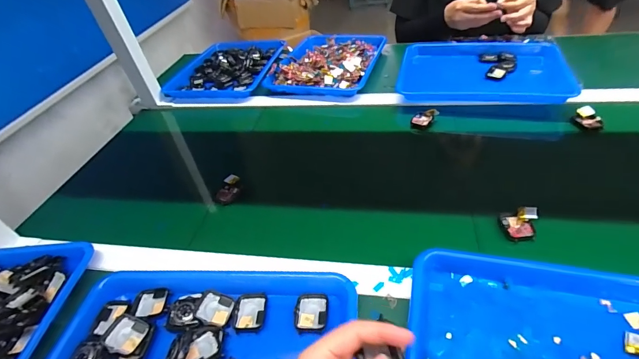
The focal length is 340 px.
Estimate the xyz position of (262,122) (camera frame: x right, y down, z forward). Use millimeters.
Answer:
(-130, -133, 790)

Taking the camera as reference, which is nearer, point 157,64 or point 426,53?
point 426,53

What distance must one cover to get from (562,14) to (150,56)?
6.913ft

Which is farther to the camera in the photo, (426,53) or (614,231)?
(426,53)

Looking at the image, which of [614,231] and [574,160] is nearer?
[614,231]

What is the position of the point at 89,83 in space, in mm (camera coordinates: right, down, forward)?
(-887, -373, 1338)

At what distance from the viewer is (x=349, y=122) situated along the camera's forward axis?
0.781m

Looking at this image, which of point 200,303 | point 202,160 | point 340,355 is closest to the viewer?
point 340,355

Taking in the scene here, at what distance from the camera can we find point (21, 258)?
52.3cm

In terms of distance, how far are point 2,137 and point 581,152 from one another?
2.060 m

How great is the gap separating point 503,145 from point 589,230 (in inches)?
45.70

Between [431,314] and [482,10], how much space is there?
0.708 metres

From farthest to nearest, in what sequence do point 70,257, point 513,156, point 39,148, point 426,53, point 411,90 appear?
1. point 513,156
2. point 39,148
3. point 426,53
4. point 411,90
5. point 70,257

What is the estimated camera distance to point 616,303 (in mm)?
361

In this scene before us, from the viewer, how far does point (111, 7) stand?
677mm

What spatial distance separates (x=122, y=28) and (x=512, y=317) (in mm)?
843

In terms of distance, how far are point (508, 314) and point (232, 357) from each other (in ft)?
0.992

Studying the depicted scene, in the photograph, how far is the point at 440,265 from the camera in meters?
0.415

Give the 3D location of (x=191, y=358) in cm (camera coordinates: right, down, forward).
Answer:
(-13.6, 19.1, 37.4)

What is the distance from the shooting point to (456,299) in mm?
391

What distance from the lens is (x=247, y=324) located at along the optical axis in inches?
15.88

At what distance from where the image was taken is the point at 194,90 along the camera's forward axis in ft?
2.769

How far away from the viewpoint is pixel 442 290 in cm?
39.9
